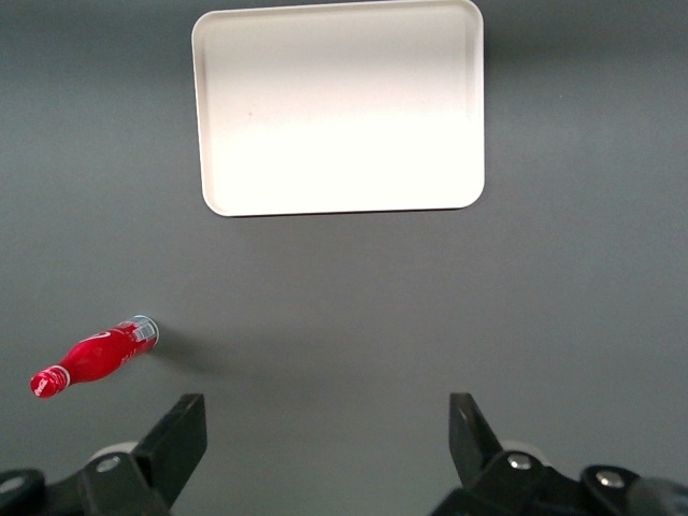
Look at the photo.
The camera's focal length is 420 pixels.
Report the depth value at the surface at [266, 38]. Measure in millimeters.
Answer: 542
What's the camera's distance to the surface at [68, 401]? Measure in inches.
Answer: 24.3
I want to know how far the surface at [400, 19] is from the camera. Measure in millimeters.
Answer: 533
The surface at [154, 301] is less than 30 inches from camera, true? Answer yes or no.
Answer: yes
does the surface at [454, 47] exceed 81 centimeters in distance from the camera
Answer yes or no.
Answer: no
